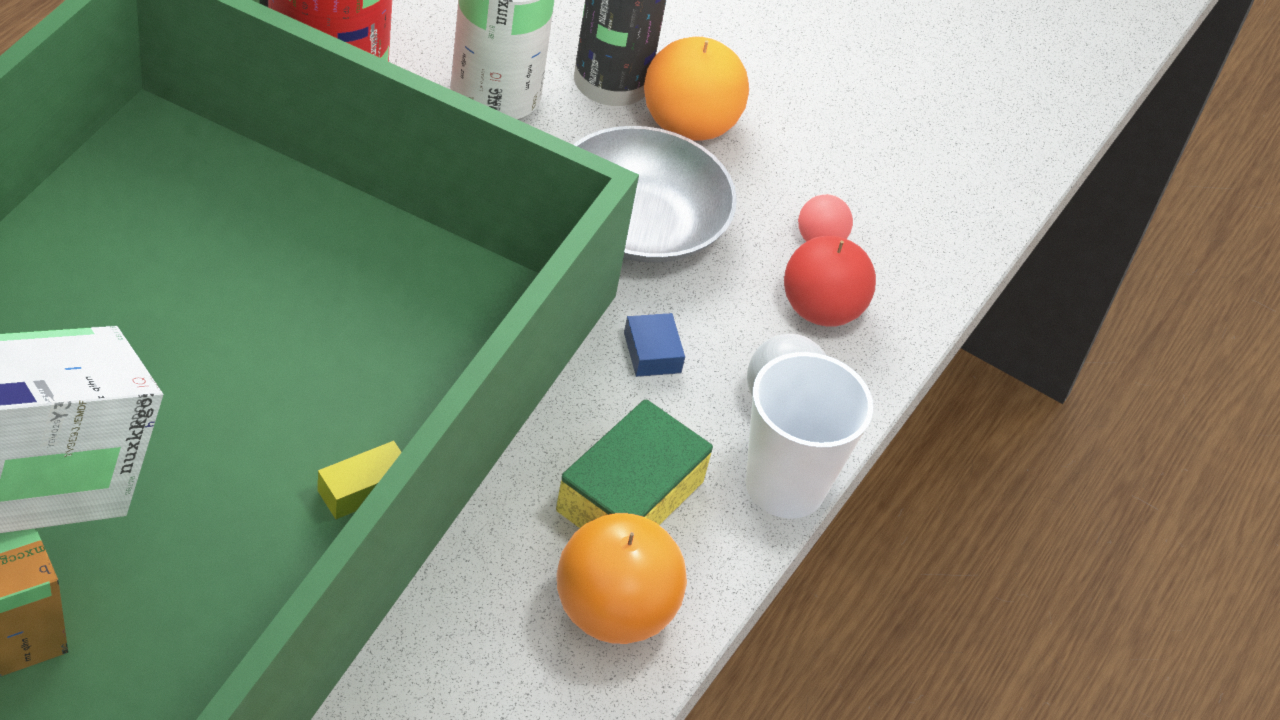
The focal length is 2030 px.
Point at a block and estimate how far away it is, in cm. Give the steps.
Pixel: (654, 344)
Edges: (628, 346), (680, 342)
Size in the image = √((680 - 628)² + (346 - 342)²) = 52 px
True size ≈ 3.6 cm
Distance from the camera = focal length × true size / size in the image = 2030 × 3.6 / 52 = 140.5 cm
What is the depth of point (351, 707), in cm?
118.2
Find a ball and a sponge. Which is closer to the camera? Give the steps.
Ball: at (825, 217), depth ≈ 145.2 cm
Sponge: at (635, 469), depth ≈ 127.6 cm
Compare the depths: 127.6 < 145.2
Closer to the camera: sponge
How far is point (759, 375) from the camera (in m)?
1.272
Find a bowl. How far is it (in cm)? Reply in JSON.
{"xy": [668, 191], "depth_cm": 149.2}
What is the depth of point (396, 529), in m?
1.166
